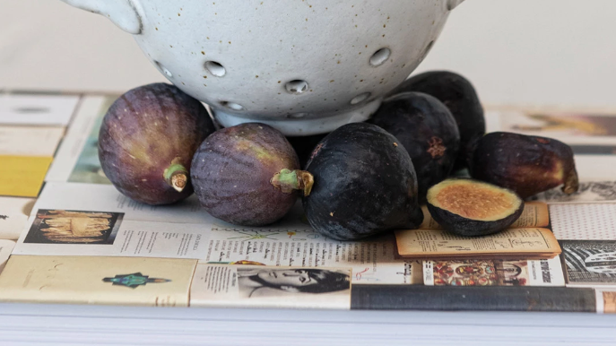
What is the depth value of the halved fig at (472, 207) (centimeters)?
Judging by eye, the halved fig at (472, 207) is 57.6 centimetres from the camera.
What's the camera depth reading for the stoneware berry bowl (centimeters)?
From the lens, the stoneware berry bowl is about 55.0 centimetres away.
